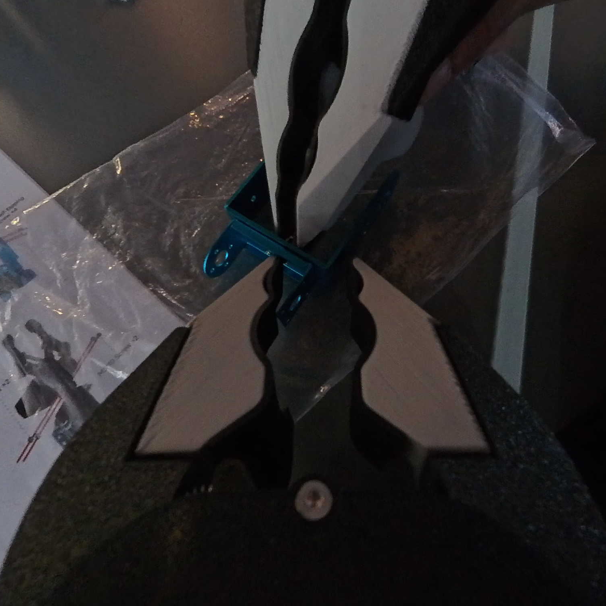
Could you work out the distance between the spot at column 236, row 496 and the spot at column 588, row 208?
A. 5.5 inches
B. 8.0 inches
B
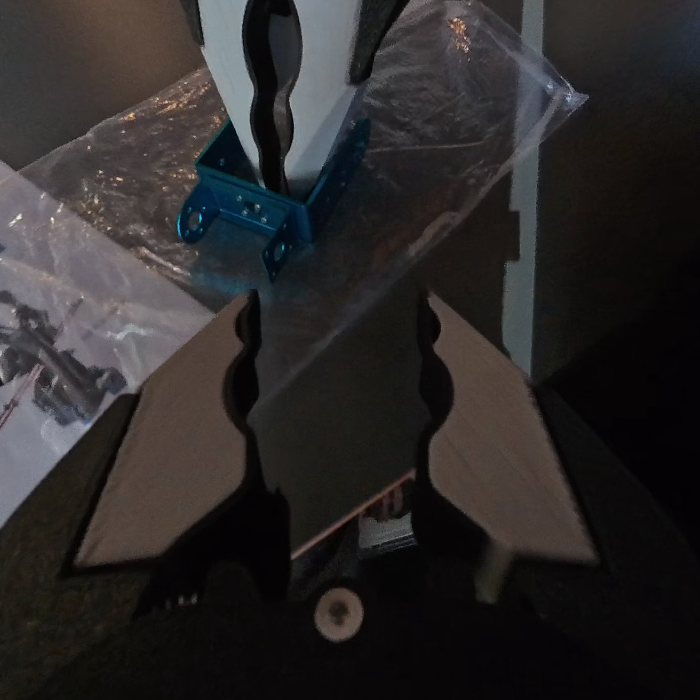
Could you work out the distance between the spot at column 485, row 9 and the spot at column 64, row 304?
A. 16.4 inches
B. 23.3 inches
C. 11.5 inches
C
